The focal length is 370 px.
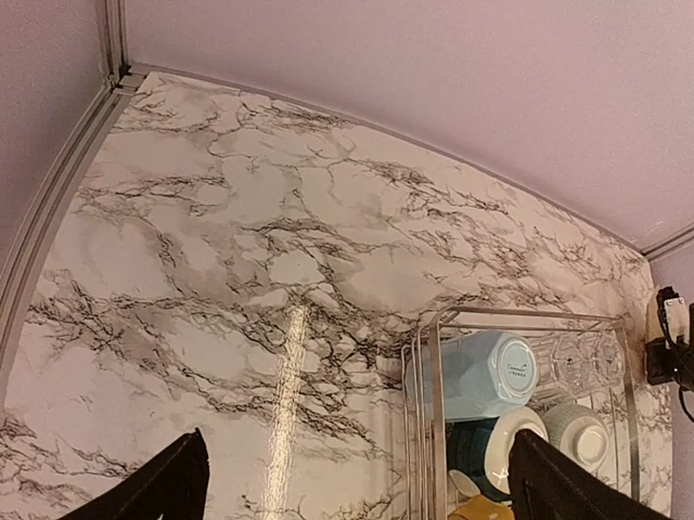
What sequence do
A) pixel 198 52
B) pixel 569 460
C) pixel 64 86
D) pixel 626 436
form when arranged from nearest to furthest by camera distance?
pixel 569 460 < pixel 64 86 < pixel 198 52 < pixel 626 436

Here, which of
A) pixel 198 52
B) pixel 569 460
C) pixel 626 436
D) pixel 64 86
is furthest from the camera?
pixel 626 436

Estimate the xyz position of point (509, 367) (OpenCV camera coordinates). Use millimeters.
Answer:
(122, 79, 263)

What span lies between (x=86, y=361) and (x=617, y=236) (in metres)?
0.956

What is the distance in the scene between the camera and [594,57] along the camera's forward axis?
1.163 ft

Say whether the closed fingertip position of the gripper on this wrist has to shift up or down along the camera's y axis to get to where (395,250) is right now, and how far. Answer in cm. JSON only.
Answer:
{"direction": "up", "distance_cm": 7.3}

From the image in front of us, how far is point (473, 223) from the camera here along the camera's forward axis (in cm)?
50.4

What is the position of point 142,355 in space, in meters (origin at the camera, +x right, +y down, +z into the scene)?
(-0.194, 0.082, 0.291)

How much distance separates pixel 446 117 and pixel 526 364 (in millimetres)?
377

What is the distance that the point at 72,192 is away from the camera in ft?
1.043

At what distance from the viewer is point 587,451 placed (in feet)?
1.046

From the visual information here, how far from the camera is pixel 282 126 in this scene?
0.449 metres

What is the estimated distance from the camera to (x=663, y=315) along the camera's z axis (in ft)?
1.347

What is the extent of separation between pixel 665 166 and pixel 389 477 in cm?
68.7

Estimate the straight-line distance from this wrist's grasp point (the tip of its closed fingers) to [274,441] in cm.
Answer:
24.9

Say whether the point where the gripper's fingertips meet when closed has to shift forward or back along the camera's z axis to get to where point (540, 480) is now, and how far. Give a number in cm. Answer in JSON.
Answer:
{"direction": "back", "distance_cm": 2.1}

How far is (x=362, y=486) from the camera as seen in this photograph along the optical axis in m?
0.315

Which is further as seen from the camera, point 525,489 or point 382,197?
point 382,197

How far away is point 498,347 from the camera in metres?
0.263

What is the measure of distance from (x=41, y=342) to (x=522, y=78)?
63.7cm

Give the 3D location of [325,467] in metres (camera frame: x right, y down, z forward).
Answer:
(-0.027, 0.190, 0.311)

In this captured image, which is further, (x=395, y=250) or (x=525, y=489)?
(x=395, y=250)

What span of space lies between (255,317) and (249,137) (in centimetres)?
22.9

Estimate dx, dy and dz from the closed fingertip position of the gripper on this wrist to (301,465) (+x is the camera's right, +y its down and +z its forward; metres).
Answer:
(-0.050, 0.131, 0.212)

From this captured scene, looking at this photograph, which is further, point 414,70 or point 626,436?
point 626,436

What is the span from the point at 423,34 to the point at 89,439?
1.839 ft

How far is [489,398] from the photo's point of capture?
0.255 m
